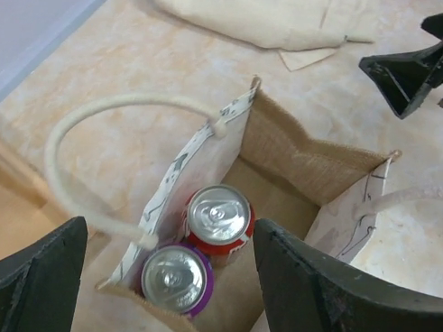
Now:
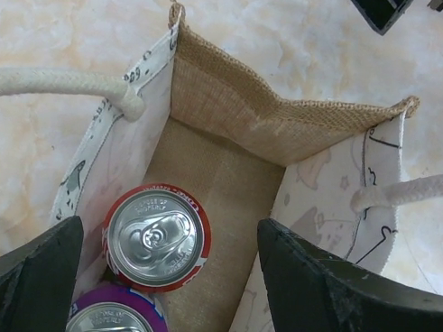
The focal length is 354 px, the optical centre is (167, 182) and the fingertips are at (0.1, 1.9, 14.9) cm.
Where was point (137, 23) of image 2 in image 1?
[227, 91]
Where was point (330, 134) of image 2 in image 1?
[346, 172]
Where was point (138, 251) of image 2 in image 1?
[205, 220]
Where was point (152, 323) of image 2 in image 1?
[206, 267]
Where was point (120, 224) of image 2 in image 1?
[197, 201]
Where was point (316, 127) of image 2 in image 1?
[336, 164]
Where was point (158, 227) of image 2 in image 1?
[221, 208]
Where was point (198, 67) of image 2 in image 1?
[264, 115]
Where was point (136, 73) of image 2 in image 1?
[227, 110]
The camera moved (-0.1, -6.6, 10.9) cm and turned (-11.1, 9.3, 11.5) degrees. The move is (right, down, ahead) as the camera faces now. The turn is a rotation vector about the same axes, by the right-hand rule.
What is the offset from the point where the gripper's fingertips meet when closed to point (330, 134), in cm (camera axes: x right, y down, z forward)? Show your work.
In image 1: (346, 172)
Lens distortion: small
Without the rotation = (346, 172) rotated by (11.1, -9.3, -11.5) degrees = (271, 76)
Shift in x = 271 − 330 = -59 px
Pixels from centre = 271 − 167 = 104 px
Depth = (focal length × move right − pixels from centre × move ahead) / shift = (354 × (-0.1) − 104 × 10.9) / (-59) = (-35.4 − 1133.6) / (-59) = -1169 / (-59) = 19.8 cm
Right of the camera = (x − centre x) × depth / focal length = (330 − 167) × 19.8 / 354 = 9.1 cm
Down from the camera = (y − centre y) × depth / focal length = (134 − 182) × 19.8 / 354 = -2.7 cm
From the fingertips = (right, down, depth) − fingertips = (9.1, -2.7, 19.8) − (0.1, 1.9, 14.9) = (9.0, -4.6, 4.9) cm
If I closed now, would that point be between the fingertips? no
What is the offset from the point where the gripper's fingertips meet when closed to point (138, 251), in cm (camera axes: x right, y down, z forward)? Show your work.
In image 1: (205, 220)
Lens distortion: small
Without the rotation = (205, 220) rotated by (11.1, -9.3, -11.5) degrees = (147, 149)
Shift in y = 149 − 251 = -102 px
Pixels from centre = 149 − 182 = -33 px
Depth = (focal length × move down − pixels from centre × move ahead) / shift = (354 × (-6.6) − (-33) × 10.9) / (-102) = (-2336.4 − (-359.7)) / (-102) = -1976.7 / (-102) = 19.4 cm
Right of the camera = (x − centre x) × depth / focal length = (138 − 167) × 19.4 / 354 = -1.6 cm
Down from the camera = (y − centre y) × depth / focal length = (251 − 182) × 19.4 / 354 = 3.8 cm
From the fingertips = (right, down, depth) − fingertips = (-1.6, 3.8, 19.4) − (0.1, 1.9, 14.9) = (-1.7, 1.9, 4.5) cm
If I closed now, would that point be between the fingertips? no
